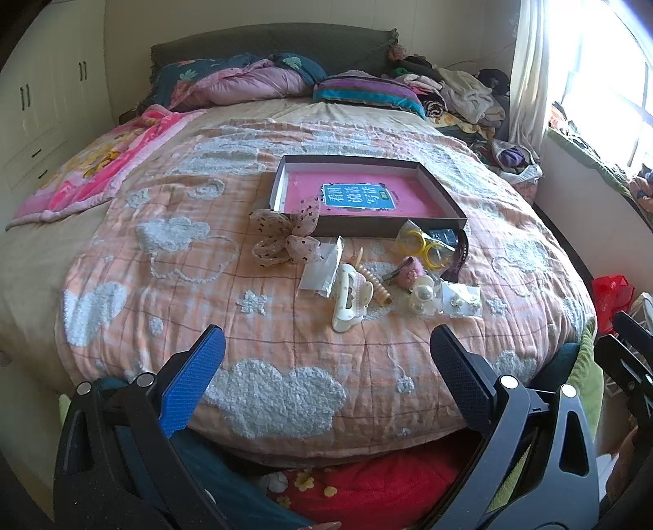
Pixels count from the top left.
Measured from the camera, is the tray at [445, 196] farther than point [374, 161]?
Answer:
no
Depth to point [243, 272], please. Report lengths in mm. Number only.
Answer:
299
Measured from the camera, is point [324, 363] farther than point [394, 57]?
Answer:
no
How much distance separates the camera from point [225, 438]? Report lengths in mm. Number only.
Answer:
204
What distance is there between the tray at [445, 196] and point [225, 438]? Report lengths in mm. Number only.
Answer:
496
please estimate depth for point [269, 330]
Report lengths in mm. Number only.
Answer:
254
Report the point-to-point distance between point [293, 385] and point [394, 57]. Report lengths in mm. Number only.
Answer:
2273
Q: distance between point [269, 330] and point [374, 161]? Report lengths in mm. Number only.
Answer:
413
